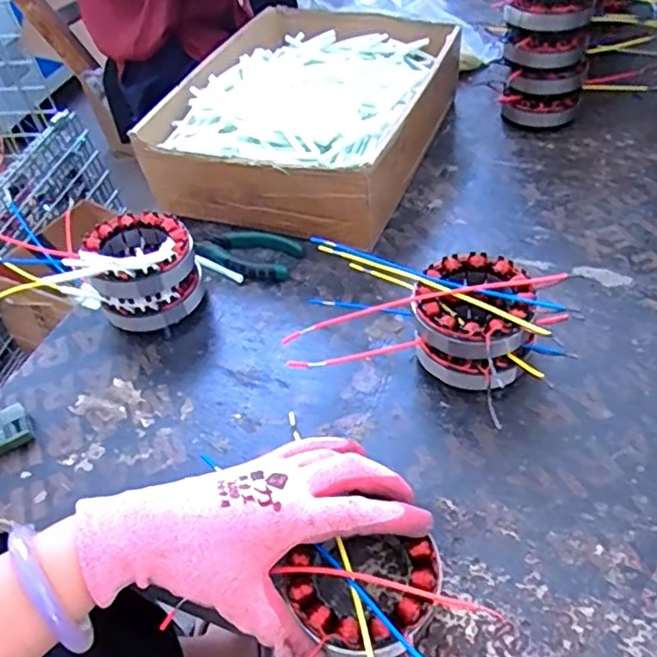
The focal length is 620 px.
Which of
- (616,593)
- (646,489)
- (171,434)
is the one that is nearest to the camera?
(616,593)

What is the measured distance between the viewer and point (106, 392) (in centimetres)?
49.0

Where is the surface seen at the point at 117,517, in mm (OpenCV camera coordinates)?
(-104, 94, 308)

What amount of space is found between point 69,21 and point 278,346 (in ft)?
2.892

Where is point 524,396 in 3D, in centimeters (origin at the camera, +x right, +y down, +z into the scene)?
(14.3, 4.9, 44.8)

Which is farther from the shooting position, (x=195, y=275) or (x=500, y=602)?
(x=195, y=275)

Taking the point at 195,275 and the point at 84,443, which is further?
the point at 195,275

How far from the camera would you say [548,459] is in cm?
41.1

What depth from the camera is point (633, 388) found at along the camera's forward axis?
1.460 feet

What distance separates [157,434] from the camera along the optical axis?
45.9 cm

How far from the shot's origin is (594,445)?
1.355 ft

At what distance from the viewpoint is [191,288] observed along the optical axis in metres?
0.520

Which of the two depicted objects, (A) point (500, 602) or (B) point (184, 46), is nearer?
(A) point (500, 602)

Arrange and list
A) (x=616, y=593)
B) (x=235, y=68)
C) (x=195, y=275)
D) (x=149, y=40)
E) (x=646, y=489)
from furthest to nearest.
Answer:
(x=149, y=40) → (x=235, y=68) → (x=195, y=275) → (x=646, y=489) → (x=616, y=593)

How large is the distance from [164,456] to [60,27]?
3.092 ft

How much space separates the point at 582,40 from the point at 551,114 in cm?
8.4

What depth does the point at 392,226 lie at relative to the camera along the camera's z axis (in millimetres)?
601

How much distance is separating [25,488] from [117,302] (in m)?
0.153

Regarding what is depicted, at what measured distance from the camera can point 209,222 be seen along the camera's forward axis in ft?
2.025

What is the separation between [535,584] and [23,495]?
345 millimetres

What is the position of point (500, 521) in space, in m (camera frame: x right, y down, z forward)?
(0.108, 0.121, 0.385)

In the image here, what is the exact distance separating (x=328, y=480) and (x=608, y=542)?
0.577 ft

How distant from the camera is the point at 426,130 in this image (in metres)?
0.647
